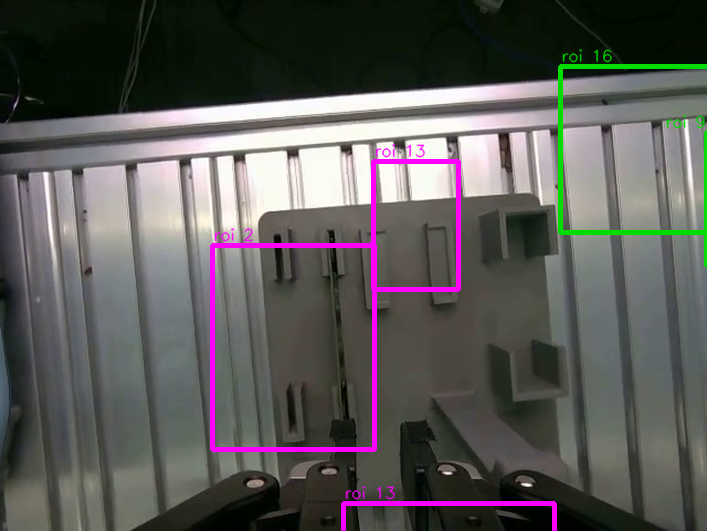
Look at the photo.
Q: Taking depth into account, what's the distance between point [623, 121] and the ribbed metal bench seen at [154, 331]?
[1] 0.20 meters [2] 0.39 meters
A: [2] 0.39 meters
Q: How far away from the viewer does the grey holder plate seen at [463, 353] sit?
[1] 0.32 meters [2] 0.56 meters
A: [1] 0.32 meters
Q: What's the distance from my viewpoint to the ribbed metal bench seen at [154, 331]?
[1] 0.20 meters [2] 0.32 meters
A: [2] 0.32 meters
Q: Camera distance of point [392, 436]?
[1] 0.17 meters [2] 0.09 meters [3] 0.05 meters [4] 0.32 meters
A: [4] 0.32 meters
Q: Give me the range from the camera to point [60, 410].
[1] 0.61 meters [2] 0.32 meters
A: [2] 0.32 meters
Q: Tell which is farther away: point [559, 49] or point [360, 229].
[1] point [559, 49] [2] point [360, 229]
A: [1] point [559, 49]
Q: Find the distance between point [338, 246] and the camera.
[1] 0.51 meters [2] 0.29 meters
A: [2] 0.29 meters
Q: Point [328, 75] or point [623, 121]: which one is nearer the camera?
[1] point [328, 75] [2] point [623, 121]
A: [2] point [623, 121]
